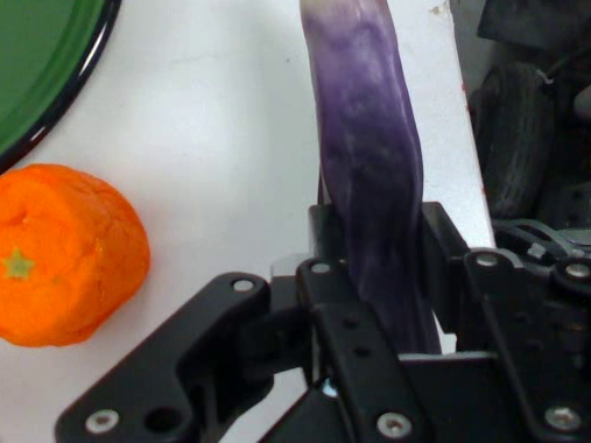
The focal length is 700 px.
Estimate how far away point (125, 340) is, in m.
0.268
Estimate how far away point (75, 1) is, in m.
0.273
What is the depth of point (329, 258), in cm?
15.8
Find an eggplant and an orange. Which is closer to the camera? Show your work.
Eggplant: at (364, 129), depth: about 18.7 cm
Orange: at (47, 254), depth: about 22.5 cm
Comparison: 18.7 < 22.5
Closer to the camera: eggplant
